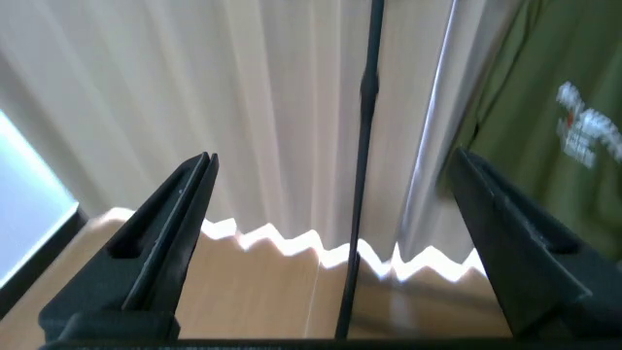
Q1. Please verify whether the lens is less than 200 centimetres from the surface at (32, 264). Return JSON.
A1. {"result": true}

